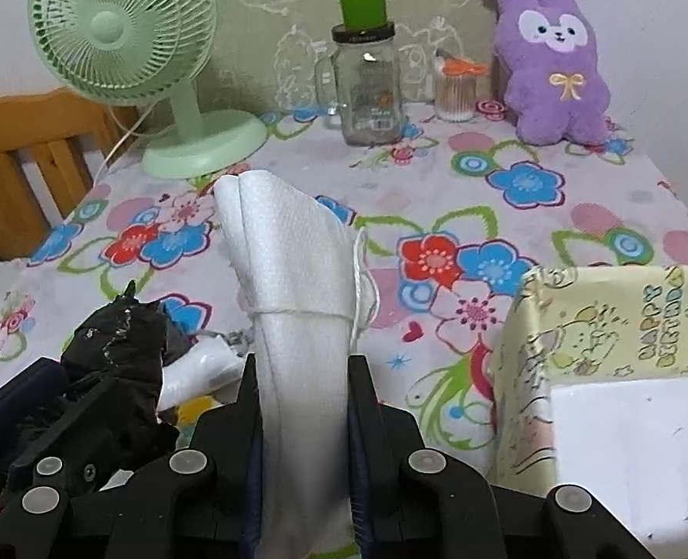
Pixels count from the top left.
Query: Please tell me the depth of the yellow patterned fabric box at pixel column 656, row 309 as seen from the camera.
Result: 21.6cm.
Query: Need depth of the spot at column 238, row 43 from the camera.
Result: 60.5cm.
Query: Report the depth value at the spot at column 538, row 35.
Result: 47.9cm.
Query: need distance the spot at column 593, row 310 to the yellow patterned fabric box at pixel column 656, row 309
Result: 3.9cm.
